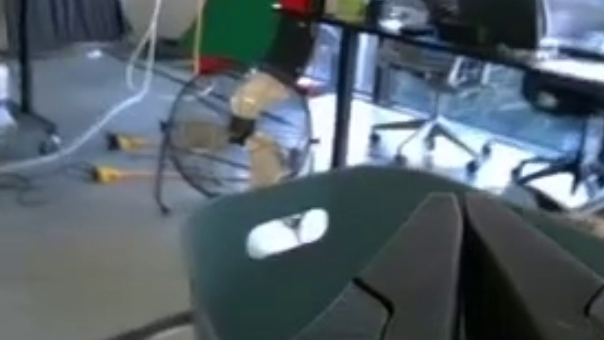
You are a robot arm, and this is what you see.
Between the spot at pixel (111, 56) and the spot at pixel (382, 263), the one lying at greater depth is the spot at pixel (111, 56).
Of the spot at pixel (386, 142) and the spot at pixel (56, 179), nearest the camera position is the spot at pixel (56, 179).
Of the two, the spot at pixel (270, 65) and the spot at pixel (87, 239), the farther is the spot at pixel (270, 65).
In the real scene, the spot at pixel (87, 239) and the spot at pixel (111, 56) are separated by 2.71 m, point to point.
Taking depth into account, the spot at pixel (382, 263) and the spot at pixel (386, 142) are 3.79 m apart.
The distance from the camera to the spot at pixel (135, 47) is 4.99 m.
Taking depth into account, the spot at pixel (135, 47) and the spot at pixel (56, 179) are 2.16 m apart.
